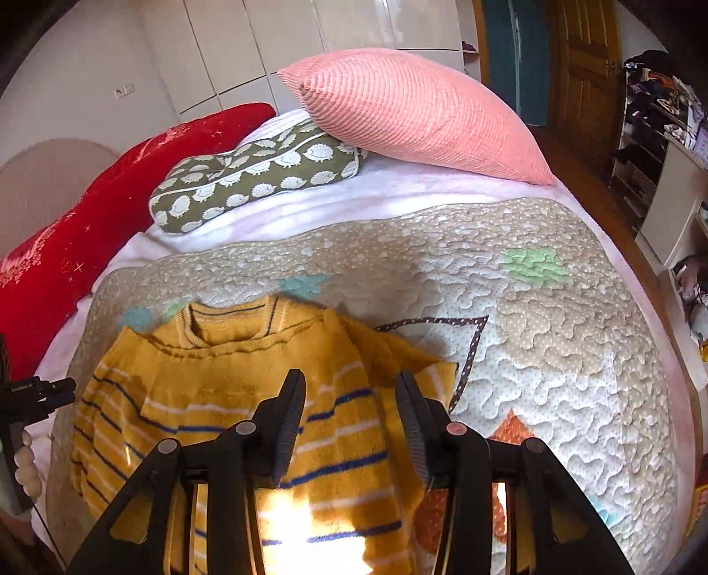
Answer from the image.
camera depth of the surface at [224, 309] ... 27.1 cm
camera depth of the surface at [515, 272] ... 23.2 cm
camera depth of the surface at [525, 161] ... 30.1 cm
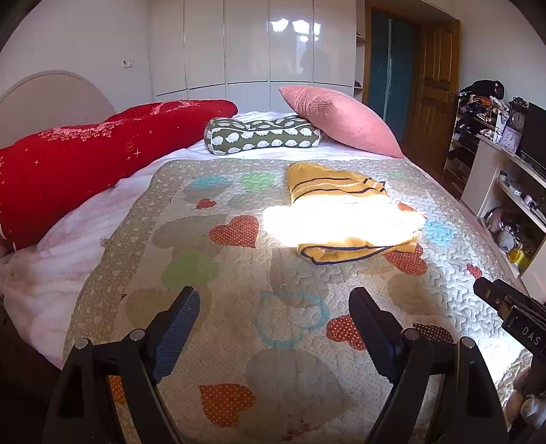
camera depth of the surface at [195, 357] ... 19.8 cm
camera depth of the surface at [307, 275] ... 30.1 cm
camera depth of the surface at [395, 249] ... 32.9 cm
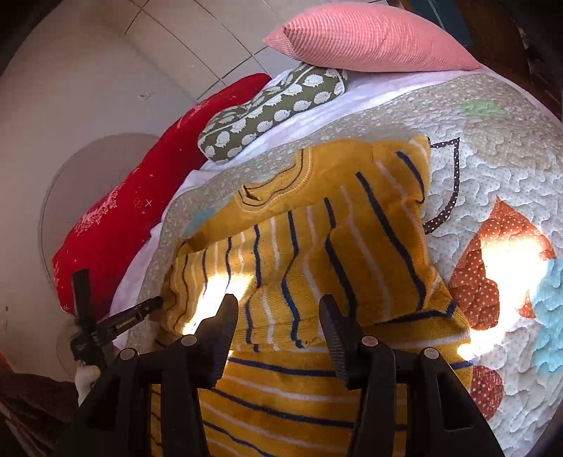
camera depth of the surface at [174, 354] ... 6.7 cm
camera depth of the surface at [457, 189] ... 14.3 cm
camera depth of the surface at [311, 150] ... 24.9 cm
